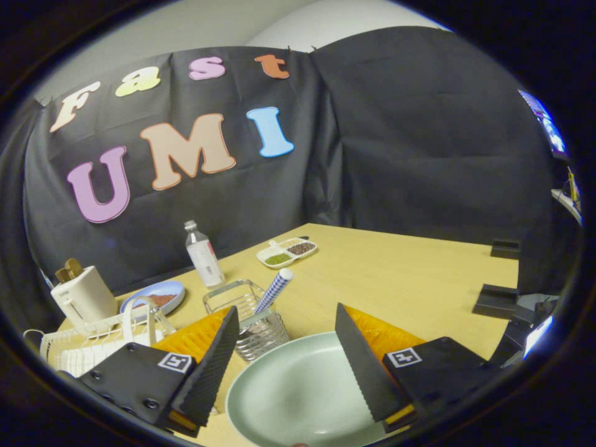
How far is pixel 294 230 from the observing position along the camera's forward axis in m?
0.904

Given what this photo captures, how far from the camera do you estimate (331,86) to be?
951 mm

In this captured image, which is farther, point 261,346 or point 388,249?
point 388,249

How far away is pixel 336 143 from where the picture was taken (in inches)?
42.18

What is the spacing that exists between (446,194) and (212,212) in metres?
1.028

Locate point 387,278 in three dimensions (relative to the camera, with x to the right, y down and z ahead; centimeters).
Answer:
(17.3, 11.8, 35.0)

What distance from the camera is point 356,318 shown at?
115mm

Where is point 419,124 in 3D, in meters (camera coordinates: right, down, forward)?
(0.564, -0.527, 0.704)

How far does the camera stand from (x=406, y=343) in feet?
0.251

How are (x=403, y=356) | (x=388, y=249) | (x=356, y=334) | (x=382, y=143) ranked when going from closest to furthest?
(x=403, y=356) < (x=356, y=334) < (x=388, y=249) < (x=382, y=143)

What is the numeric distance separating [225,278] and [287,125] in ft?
2.823

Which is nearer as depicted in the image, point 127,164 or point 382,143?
point 127,164

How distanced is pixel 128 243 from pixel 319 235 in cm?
76.6

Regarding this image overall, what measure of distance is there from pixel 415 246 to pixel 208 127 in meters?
0.895

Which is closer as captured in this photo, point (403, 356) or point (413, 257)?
point (403, 356)

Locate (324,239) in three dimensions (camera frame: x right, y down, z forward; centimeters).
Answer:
(9.1, 6.2, 69.3)

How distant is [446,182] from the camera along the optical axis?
714 mm

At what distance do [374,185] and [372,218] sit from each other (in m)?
0.214

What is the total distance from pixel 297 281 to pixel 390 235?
0.320 metres

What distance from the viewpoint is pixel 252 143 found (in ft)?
2.767

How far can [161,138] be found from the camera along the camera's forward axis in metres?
0.613

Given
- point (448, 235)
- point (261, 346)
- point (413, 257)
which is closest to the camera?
point (261, 346)

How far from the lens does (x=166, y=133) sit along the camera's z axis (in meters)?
0.621
